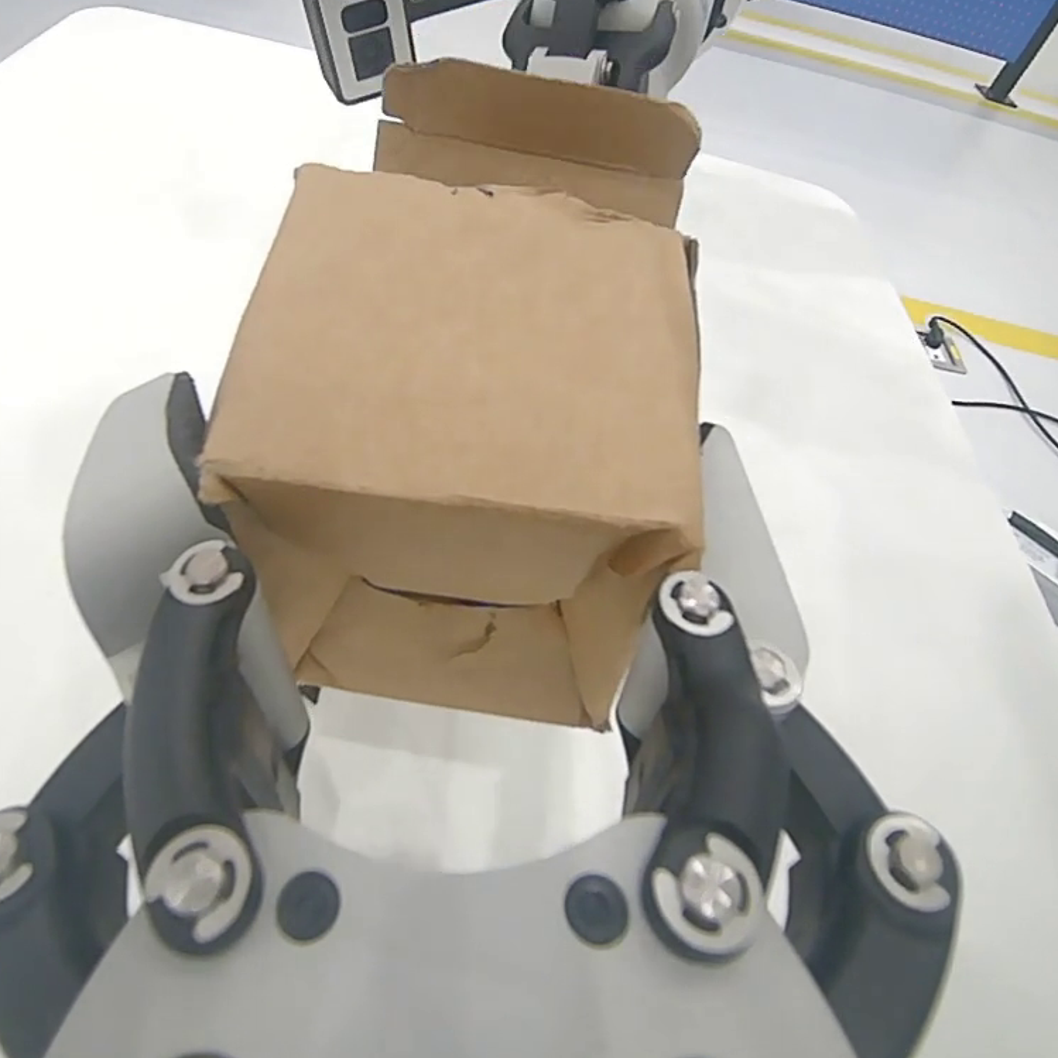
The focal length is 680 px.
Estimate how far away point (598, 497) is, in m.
0.09
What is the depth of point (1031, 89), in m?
2.68
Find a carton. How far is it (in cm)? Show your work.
Location: (454, 353)
Edge pixels: (233, 346), (697, 426)
Apparent size = √((697 - 233)² + (426 - 346)²) = 471 px
Physical size ≈ 7.0 cm
Depth = focal length · physical size / apparent size = 680 · 7.0 / 471 = 10.1 cm
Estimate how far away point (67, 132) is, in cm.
37.3
